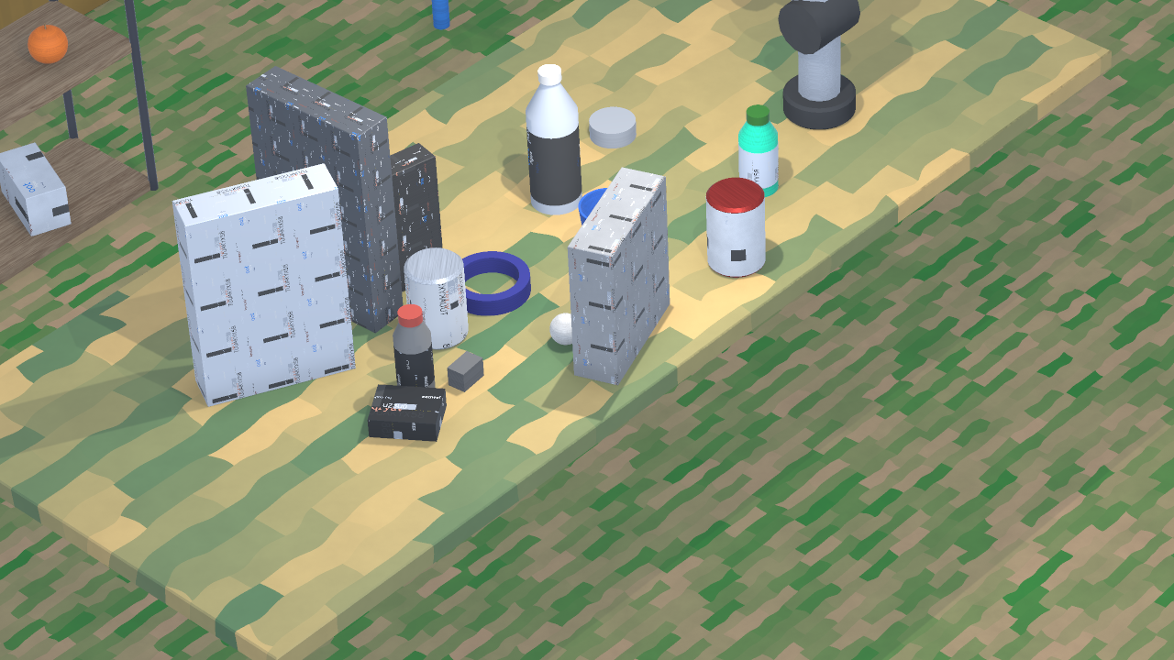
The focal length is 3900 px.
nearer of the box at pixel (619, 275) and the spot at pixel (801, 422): The box at pixel (619, 275)
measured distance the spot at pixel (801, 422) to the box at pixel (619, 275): 4 feet
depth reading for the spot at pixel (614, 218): 16 feet
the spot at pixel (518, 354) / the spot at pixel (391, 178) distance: 1 foot
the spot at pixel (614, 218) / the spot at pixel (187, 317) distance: 2 feet
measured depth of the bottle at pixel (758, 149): 17 feet
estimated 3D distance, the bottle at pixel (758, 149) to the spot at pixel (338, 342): 2 feet
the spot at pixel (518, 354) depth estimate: 16 feet
